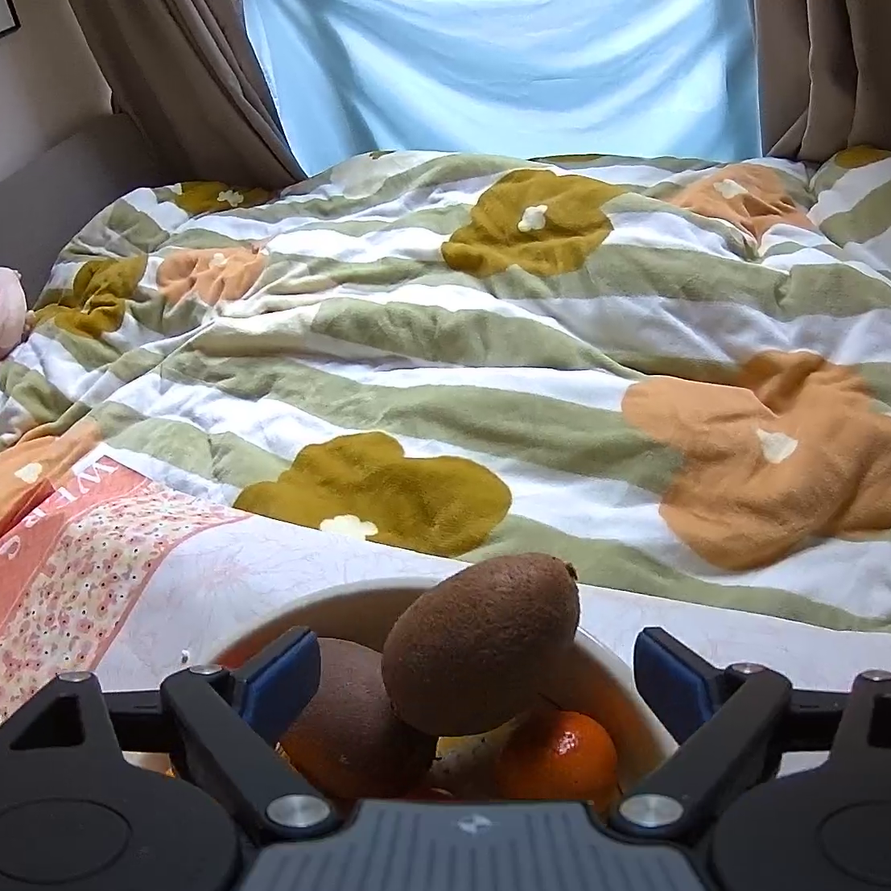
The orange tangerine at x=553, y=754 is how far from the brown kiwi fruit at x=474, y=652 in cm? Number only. 5.9
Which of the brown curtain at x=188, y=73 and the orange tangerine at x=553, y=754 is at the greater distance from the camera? brown curtain
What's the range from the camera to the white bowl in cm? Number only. 17.3
